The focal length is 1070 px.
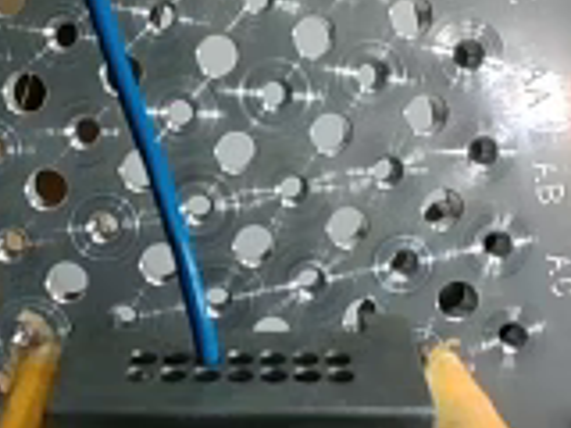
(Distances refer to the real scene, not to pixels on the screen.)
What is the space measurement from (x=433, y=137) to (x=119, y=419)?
13.0 cm

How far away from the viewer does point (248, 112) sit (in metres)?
0.22

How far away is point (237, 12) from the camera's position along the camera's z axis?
0.22 metres

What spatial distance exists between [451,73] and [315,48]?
0.093 feet

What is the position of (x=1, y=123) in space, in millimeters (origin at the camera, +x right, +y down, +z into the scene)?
(-58, -19, 216)

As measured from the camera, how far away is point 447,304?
231 millimetres

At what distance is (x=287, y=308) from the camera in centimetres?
22.6

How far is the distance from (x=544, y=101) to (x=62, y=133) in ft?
0.33

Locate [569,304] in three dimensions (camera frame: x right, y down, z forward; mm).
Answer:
(60, 19, 231)

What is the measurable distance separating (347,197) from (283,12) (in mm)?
40

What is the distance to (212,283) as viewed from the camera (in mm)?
224

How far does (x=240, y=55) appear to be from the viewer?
21.8cm

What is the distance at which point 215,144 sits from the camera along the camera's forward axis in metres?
0.22

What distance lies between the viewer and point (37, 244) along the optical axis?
219 mm

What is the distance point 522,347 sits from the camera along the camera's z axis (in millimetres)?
231

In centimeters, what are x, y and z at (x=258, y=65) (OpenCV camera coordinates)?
(-0.5, -3.0, 21.9)

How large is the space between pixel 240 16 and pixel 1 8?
0.05 metres

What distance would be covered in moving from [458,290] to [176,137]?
0.07 m
